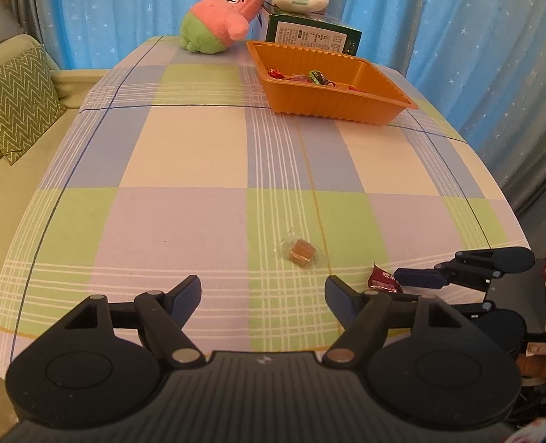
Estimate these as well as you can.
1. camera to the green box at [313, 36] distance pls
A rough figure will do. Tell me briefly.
Relative to the camera, the green box at [313, 36] sits at a depth of 449 mm.
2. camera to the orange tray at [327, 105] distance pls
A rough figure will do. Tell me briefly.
Relative to the camera, the orange tray at [327, 105] sits at a depth of 372 mm.
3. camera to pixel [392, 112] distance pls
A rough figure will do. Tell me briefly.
Relative to the camera, pixel [392, 112] sits at a depth of 388 mm.
